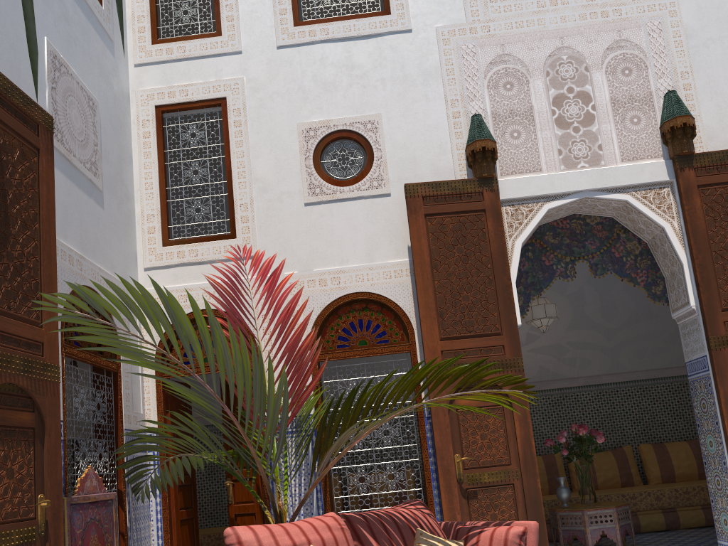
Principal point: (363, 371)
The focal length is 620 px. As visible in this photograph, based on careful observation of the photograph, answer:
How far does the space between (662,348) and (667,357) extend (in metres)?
0.09

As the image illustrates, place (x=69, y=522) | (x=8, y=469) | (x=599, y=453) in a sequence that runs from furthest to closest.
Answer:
1. (x=599, y=453)
2. (x=69, y=522)
3. (x=8, y=469)

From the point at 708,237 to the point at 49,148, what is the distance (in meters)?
3.57

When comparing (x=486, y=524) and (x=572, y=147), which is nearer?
(x=486, y=524)

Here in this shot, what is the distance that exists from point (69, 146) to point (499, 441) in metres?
2.79

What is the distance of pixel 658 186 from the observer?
383 cm

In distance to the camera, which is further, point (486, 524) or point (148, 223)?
point (148, 223)

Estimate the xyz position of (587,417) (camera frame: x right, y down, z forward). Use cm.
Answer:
(213, 44, 592)

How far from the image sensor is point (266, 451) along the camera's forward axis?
9.80 ft

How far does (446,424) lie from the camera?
11.7ft

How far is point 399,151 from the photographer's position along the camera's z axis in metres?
3.96

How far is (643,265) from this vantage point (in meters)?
4.06

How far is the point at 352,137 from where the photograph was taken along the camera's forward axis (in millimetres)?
3989

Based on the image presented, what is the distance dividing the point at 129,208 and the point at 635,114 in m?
3.23

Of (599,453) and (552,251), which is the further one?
(599,453)

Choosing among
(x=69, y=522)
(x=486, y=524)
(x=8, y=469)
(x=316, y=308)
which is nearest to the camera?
(x=8, y=469)

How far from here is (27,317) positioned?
96.3 inches

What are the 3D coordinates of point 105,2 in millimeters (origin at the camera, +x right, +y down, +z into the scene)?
(-1599, -2282, 3852)

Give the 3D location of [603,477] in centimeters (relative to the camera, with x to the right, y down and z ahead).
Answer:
(214, 95, 556)

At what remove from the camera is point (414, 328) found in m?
3.78

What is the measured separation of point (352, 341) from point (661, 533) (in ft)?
10.3

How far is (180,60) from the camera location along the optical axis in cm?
413

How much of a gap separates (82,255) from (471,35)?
9.19 ft
